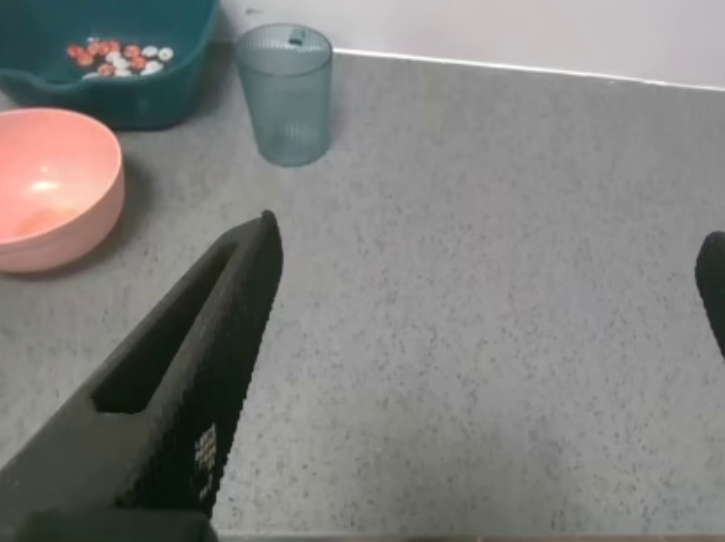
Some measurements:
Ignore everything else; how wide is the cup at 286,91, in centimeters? roughly 7.4 centimeters
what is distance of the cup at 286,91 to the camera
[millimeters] Its depth is about 492 millimeters.
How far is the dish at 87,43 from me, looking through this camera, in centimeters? It's roughly 63.1 centimeters from the lens.
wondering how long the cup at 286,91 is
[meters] 0.131 meters, roughly.
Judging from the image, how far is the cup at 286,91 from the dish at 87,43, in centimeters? Best guess: 30.9 centimeters.
